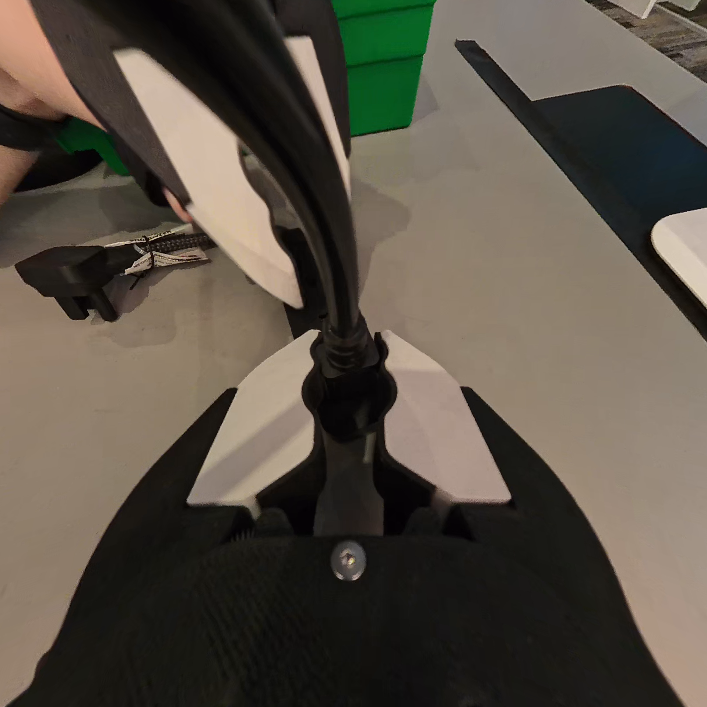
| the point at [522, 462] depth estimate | 7 cm. |
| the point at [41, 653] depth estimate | 12 cm. |
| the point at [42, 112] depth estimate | 16 cm. |
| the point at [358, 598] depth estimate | 5 cm. |
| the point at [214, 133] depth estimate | 10 cm. |
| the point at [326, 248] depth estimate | 6 cm. |
